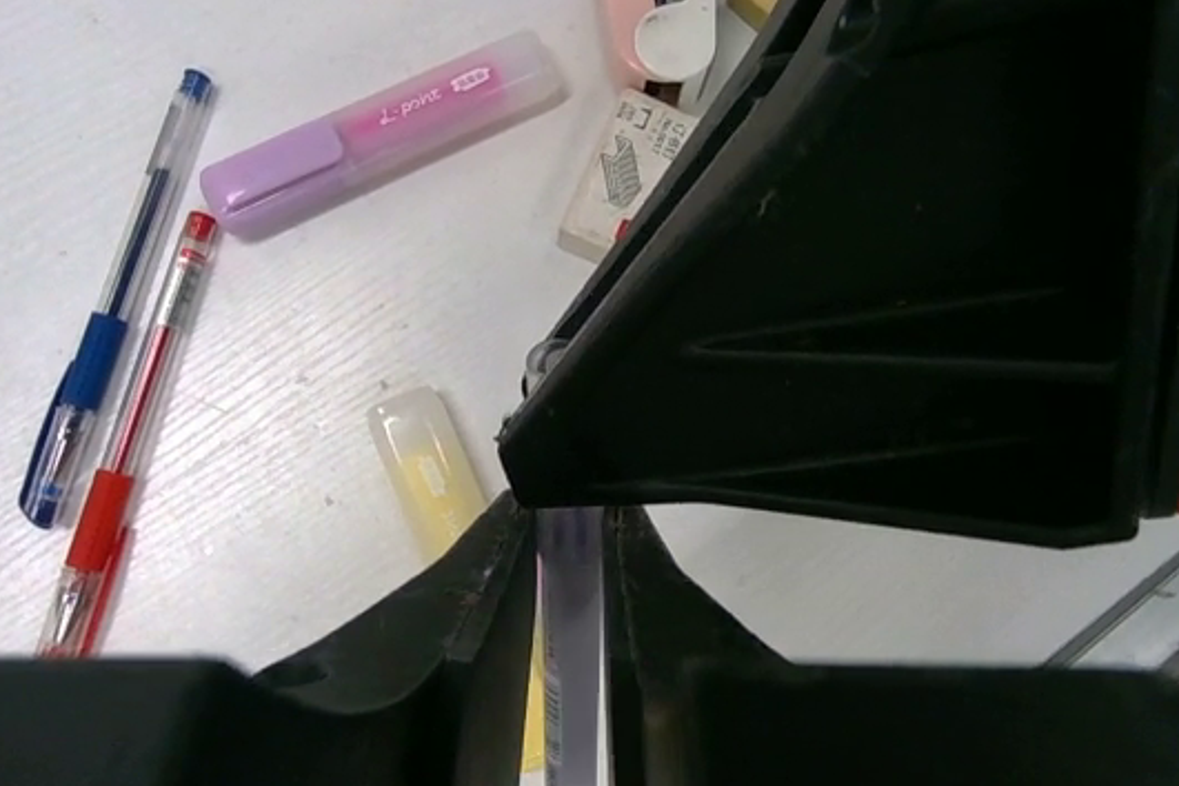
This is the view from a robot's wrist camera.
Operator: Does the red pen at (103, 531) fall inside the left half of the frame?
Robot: yes
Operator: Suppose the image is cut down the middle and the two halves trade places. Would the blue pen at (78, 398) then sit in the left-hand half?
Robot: no
